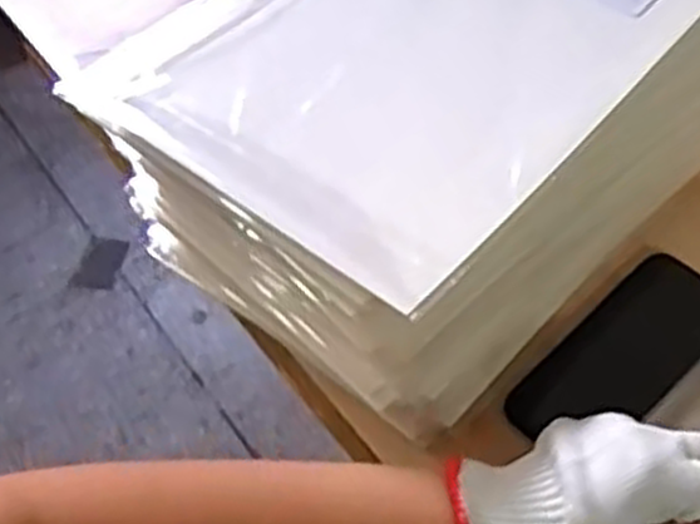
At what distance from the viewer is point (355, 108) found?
521 mm

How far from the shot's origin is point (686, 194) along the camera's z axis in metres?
0.611

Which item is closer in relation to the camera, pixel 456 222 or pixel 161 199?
pixel 456 222

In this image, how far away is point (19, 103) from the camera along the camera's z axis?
1912 mm

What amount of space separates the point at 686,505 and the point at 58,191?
1.511 meters

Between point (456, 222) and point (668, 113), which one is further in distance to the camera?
point (668, 113)

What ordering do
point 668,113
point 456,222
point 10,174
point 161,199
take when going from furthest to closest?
point 10,174 → point 161,199 → point 668,113 → point 456,222

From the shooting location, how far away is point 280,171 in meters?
0.502

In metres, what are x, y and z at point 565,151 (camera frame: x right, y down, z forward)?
(0.109, -0.056, 0.490)

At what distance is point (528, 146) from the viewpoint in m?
0.495

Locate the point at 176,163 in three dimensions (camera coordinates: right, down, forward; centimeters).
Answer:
(-8.7, -5.1, 51.4)

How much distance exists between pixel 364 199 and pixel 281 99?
0.082 metres

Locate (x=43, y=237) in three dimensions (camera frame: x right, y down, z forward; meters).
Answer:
(-0.511, -0.043, 1.725)

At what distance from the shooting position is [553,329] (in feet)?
1.884

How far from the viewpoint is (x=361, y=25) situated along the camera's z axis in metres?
0.558

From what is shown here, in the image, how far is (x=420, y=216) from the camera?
1.543 ft

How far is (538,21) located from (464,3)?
0.045 meters

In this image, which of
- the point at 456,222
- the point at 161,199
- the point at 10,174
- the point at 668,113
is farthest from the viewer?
the point at 10,174

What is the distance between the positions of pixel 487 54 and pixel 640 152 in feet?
0.337

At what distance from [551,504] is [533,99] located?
0.213 metres

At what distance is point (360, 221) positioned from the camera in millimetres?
478

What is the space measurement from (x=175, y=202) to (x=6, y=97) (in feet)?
4.724
